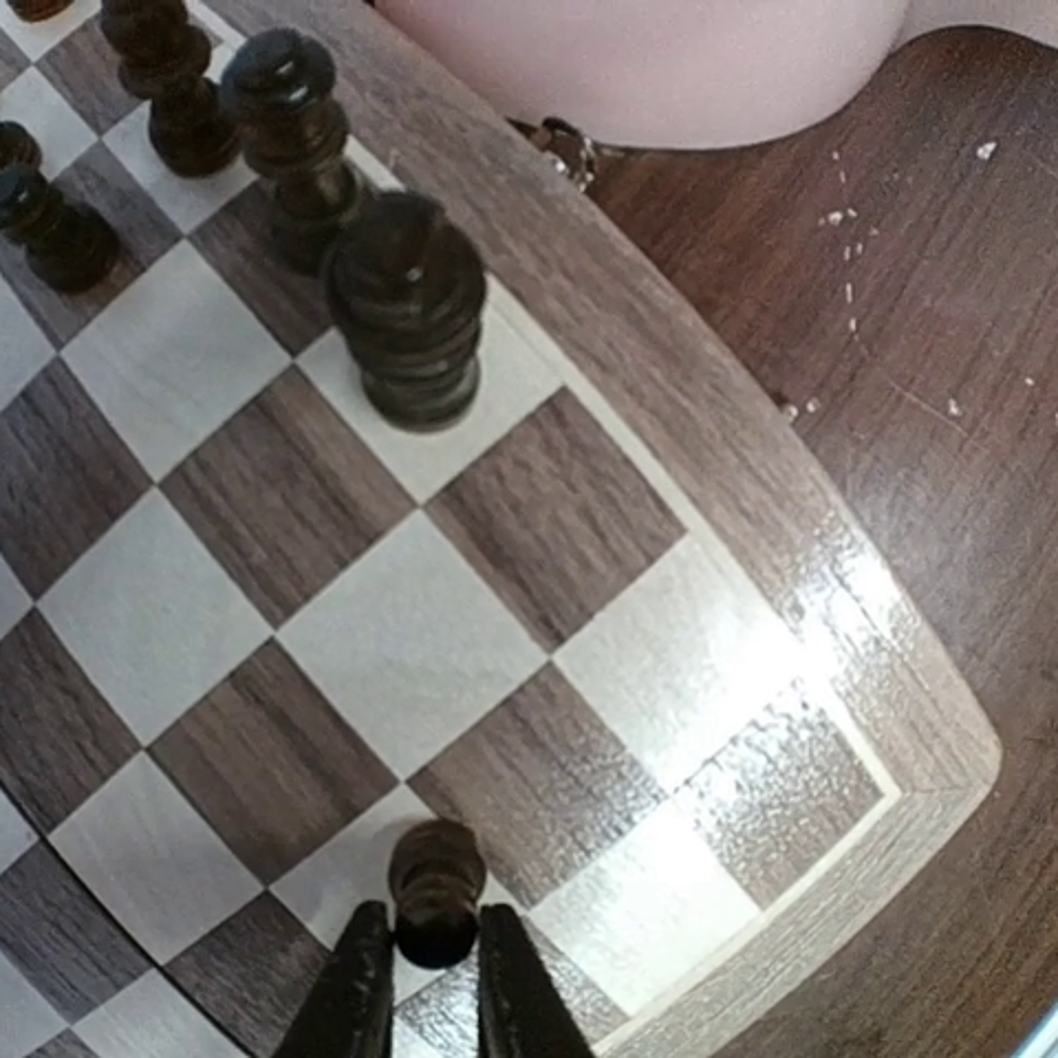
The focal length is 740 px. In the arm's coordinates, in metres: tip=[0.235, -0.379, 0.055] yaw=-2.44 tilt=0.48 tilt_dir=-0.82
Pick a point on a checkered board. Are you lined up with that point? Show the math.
Checkered board: at (109, 638)
Going straight down, the gripper lands at: (437, 934)
Gap right in the picture ≈ -0.054 m
Gap up in the picture ≈ 0.040 m
Picture right, in the arm's axes = (cos(yaw), sin(yaw)) = (cos(-2.44), sin(-2.44)) = (-0.764, -0.645)
Picture up, in the arm's axes = (-sin(yaw), cos(yaw)) = (0.645, -0.764)
Move = gap right × picture right + gap up × picture up = -0.054 × (-0.764, -0.645) + 0.040 × (0.645, -0.764) = (0.067, 0.004) m
New position = tip + move = (0.235, -0.379) + (0.067, 0.004) = (0.302, -0.375) m
Length of the move = √(0.067² + 0.004²) = 0.067 m
Lined up (within 0.02 m)? 0.067 ≥ 0.02, so no
